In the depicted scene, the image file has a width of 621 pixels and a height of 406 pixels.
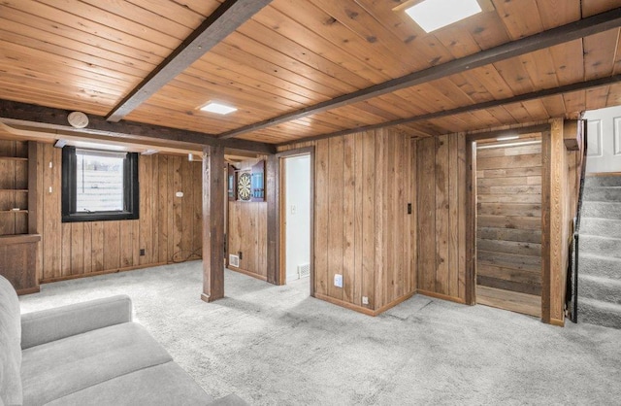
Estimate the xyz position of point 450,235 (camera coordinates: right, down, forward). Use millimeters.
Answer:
(1830, 424, 4047)

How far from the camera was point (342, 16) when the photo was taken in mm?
1421

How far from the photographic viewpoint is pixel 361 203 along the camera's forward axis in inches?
148

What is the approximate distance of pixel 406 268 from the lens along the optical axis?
13.6ft

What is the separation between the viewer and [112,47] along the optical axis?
1703mm

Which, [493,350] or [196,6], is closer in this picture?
[196,6]

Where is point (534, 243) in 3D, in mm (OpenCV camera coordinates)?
(3280, 591, 4547)

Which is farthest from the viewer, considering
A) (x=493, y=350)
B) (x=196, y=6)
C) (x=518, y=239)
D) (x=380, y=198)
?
(x=518, y=239)

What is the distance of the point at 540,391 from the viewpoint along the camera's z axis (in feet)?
7.10

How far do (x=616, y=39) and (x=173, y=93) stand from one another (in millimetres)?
2835

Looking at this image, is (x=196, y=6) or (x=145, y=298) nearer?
(x=196, y=6)

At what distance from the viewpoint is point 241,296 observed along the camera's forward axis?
166 inches

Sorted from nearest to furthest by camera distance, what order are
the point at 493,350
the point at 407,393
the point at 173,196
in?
1. the point at 407,393
2. the point at 493,350
3. the point at 173,196

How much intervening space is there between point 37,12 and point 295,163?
12.4 feet

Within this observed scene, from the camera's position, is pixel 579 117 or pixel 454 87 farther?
pixel 579 117

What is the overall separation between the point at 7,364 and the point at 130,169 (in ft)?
17.0

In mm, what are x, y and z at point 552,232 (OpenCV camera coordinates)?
(2565, 314, 3285)

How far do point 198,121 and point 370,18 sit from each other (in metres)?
2.42

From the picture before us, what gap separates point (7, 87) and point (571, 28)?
359 cm

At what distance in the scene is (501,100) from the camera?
8.58 feet

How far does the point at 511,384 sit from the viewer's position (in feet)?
7.40

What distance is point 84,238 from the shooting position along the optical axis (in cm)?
529

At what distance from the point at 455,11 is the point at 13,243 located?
569 centimetres
